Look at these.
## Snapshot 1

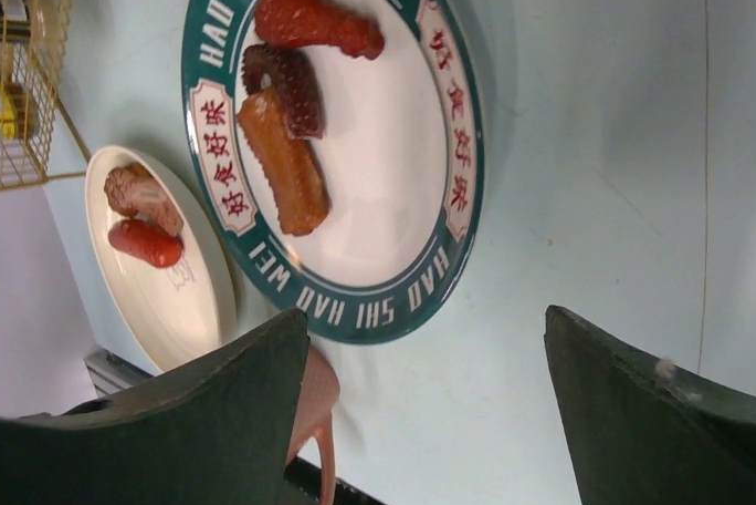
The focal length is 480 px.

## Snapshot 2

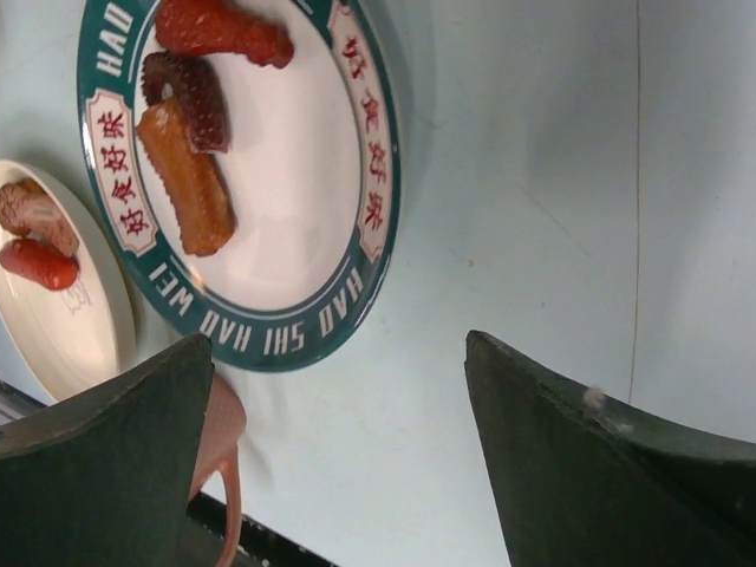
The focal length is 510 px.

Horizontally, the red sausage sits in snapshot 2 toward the left.
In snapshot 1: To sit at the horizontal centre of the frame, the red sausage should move right.
